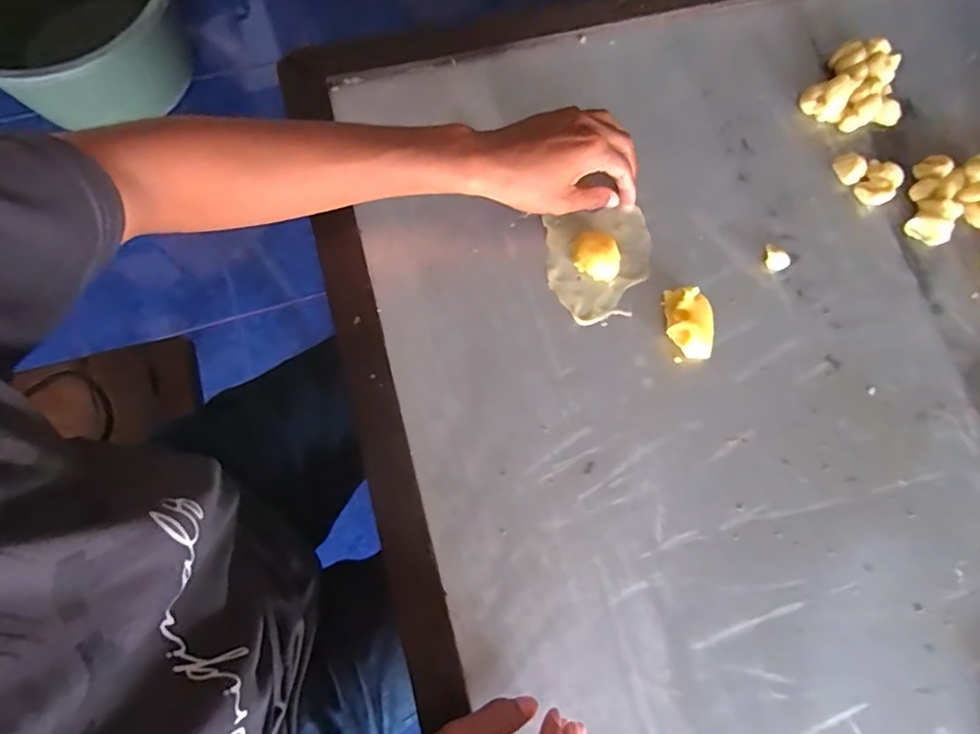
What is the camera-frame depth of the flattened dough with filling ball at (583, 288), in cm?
46.3
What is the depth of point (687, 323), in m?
0.440
